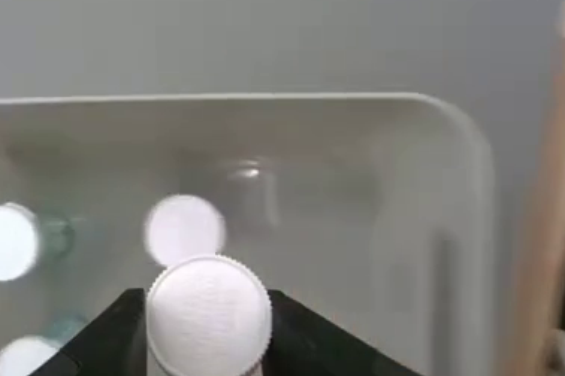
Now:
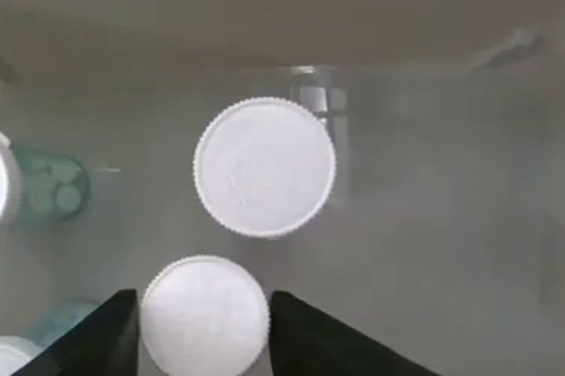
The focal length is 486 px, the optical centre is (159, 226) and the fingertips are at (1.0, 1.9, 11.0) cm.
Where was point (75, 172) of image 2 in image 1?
[64, 225]
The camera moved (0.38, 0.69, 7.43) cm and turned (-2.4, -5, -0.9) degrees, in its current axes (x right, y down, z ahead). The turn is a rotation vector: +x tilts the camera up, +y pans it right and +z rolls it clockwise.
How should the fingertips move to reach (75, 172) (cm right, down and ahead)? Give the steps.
Same point in image 1: (64, 225)
Lens distortion: small
With the camera's turn undone = (64, 225) rotated by (2.4, 5, 0.9) degrees = (108, 204)
Disparity in x = 108 − 75 = 33 px
Pixels from centre = 108 − 159 = -51 px
Depth = (focal length × move right − pixels from centre × move ahead) ÷ disparity = (486 × 0.38 − (-51) × 7.43) ÷ 33 = (184.68 − (-378.93)) ÷ 33 = 563.61 ÷ 33 = 17.1 cm
Right of the camera = (x − centre x) × depth ÷ focal length = (75 − 159) × 17.1 ÷ 486 = -3.0 cm
Down from the camera = (y − centre y) × depth ÷ focal length = (172 − 226) × 17.1 ÷ 486 = -1.9 cm
Offset = (right, down, depth) − fingertips = (-3.0, -1.9, 17.1) − (1.0, 1.9, 11.0) = (-4.0, -3.8, 6.1) cm
Would closing now pinch that exact spot? no
